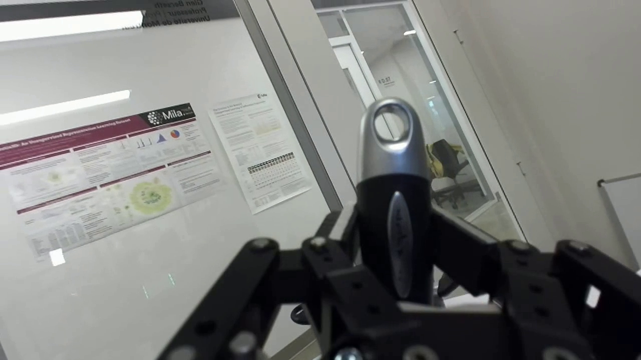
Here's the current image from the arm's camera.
The scene depth at the point at [139, 245] is 1.54m.
The point at [564, 196] lies at roughly 1.80m from the camera.
The depth of the point at [590, 46] is 1.52m.
In this photo, of the point at [569, 121] and the point at [73, 217], the one closer to the camera is the point at [73, 217].
The camera is separated from the point at [504, 189] by 1.84m.
The estimated depth of the point at [131, 265] from the camera is 1.51m.
